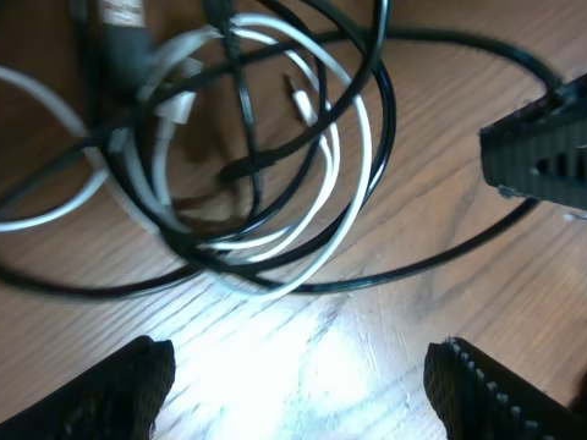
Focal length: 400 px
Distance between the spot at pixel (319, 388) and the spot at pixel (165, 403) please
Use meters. Approximately 0.077 m.
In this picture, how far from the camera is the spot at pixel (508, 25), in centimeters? 22.9 cm or so.
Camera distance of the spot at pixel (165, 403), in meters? The spot at pixel (165, 403) sits about 0.179 m away.
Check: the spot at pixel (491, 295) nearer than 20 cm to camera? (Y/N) N
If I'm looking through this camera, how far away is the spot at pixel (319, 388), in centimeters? The depth is 20.7 cm.
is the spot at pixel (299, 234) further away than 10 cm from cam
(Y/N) Y
